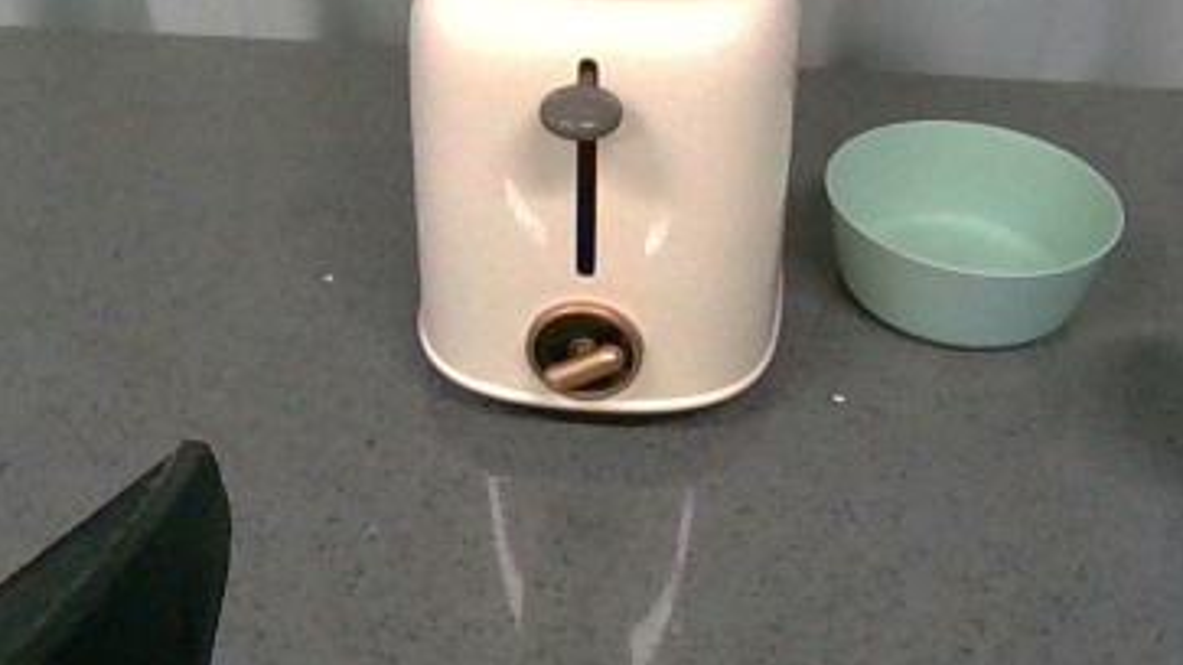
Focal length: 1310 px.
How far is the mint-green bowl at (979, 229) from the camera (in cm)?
52.6
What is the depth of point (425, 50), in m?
0.407
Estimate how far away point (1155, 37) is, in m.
0.730
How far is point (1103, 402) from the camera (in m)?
0.491
